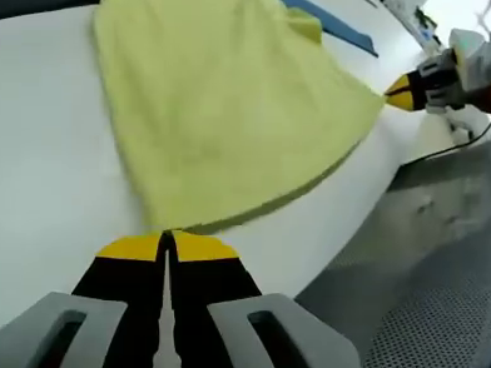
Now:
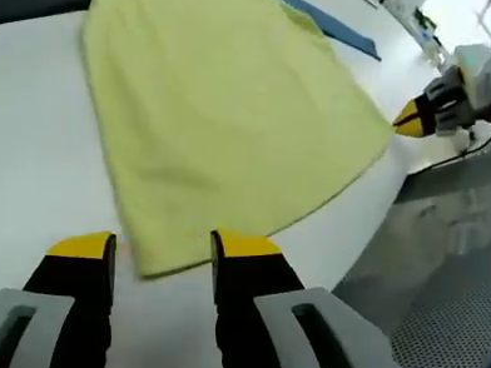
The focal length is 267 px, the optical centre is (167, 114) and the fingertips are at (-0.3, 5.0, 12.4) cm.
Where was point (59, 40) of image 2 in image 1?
[70, 33]
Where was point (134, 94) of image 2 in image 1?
[144, 84]
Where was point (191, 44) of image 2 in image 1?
[196, 38]
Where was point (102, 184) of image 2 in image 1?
[112, 173]
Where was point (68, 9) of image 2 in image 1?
[79, 3]
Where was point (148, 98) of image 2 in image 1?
[157, 88]
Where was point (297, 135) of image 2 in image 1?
[294, 123]
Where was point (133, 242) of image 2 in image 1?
[146, 218]
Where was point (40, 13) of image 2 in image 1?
[52, 6]
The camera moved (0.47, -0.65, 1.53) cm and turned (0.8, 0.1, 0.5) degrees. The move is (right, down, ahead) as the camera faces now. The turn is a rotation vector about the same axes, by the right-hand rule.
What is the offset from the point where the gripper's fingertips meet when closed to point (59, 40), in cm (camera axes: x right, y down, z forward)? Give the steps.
Match in image 1: (70, 33)
Lens distortion: too large to triangulate
Depth ≈ 21.0 cm
Right of the camera ≈ -9.3 cm
Down from the camera ≈ -6.4 cm
From the fingertips = (right, down, depth) - fingertips = (-9.3, -6.4, 21.0) - (-0.3, 5.0, 12.4) = (-9.0, -11.4, 8.6) cm
Between the fingers? no
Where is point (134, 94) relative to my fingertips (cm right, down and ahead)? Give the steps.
Match in image 1: (144, 84)
Lens distortion: small
Corrected for the turn = (144, 84) rotated by (-0.8, -0.1, -0.5) degrees = (143, 88)
Disparity in x = 143 - 134 = 9 px, too small to triangulate
Depth ≈ 19.5 cm
Right of the camera = (x - centre x) × depth / focal length = (134 - 167) × 19.5 / 267 = -2.4 cm
Down from the camera = (y - centre y) × depth / focal length = (94 - 114) × 19.5 / 267 = -1.5 cm
From the fingertips = (right, down, depth) - fingertips = (-2.4, -1.5, 19.5) - (-0.3, 5.0, 12.4) = (-2.1, -6.5, 7.1) cm
Between the fingers? no
